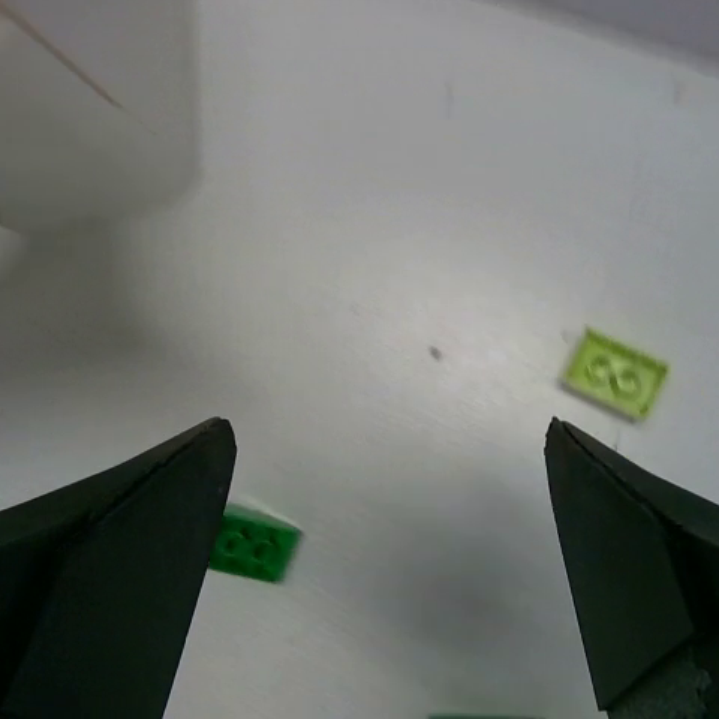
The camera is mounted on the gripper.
| the green brick seen at 608,370 side relative to gripper (left/right) | Right |
| the green brick seen at 608,370 axial distance ahead of gripper | 11.6 cm |
